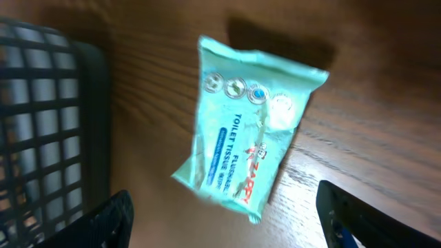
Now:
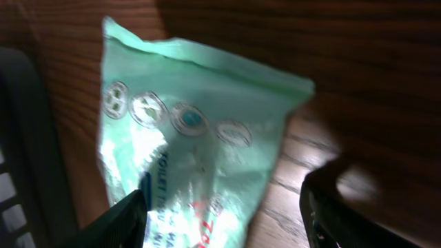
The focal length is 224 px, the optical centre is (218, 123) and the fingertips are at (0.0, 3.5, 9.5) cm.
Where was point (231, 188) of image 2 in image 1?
[273, 139]
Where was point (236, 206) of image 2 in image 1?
[275, 150]
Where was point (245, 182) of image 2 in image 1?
[281, 135]
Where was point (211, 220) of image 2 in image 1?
[257, 162]
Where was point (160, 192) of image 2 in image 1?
[230, 142]
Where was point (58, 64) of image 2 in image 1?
[129, 58]
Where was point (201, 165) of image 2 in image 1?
[259, 123]
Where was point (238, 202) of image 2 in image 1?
[276, 147]
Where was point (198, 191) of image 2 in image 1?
[254, 141]
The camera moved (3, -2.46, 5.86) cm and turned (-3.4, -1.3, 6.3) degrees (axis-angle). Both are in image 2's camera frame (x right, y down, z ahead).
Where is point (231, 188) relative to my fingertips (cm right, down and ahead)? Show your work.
In image 1: (273, 139)
Lens distortion: small
Without the rotation = (273, 139) rotated by (3.4, 1.3, -6.3) degrees = (279, 119)
Shift in y = 119 - 188 = -69 px
Pixels from centre = 119 - 123 = -4 px
Depth = (focal length * move down - pixels from centre * move ahead) / shift = (224 * (-2.46) - (-4) * 5.86) / (-69) = (-551.04 - (-23.44)) / (-69) = -527.6 / (-69) = 7.6 cm
Right of the camera = (x - centre x) * depth / focal length = (231 - 218) * 7.6 / 224 = 0.4 cm
Down from the camera = (y - centre y) * depth / focal length = (188 - 123) * 7.6 / 224 = 2.2 cm
Offset = (right, down, depth) - fingertips = (0.4, 2.2, 7.6) - (0.0, 3.5, 9.5) = (0.4, -1.3, -1.9) cm
Is that point where the fingertips would close? no
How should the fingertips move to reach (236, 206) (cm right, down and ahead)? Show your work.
In image 1: (275, 150)
Lens distortion: small
Without the rotation = (275, 150) rotated by (3.4, 1.3, -6.3) degrees = (282, 130)
Shift in y = 130 - 206 = -76 px
Pixels from centre = 130 - 123 = 7 px
Depth = (focal length * move down - pixels from centre * move ahead) / shift = (224 * (-2.46) - 7 * 5.86) / (-76) = (-551.04 - 41.02) / (-76) = -592.06 / (-76) = 7.8 cm
Right of the camera = (x - centre x) * depth / focal length = (236 - 218) * 7.8 / 224 = 0.6 cm
Down from the camera = (y - centre y) * depth / focal length = (206 - 123) * 7.8 / 224 = 2.9 cm
Offset = (right, down, depth) - fingertips = (0.6, 2.9, 7.8) - (0.0, 3.5, 9.5) = (0.6, -0.6, -1.7) cm
Is that point where the fingertips would close? maybe
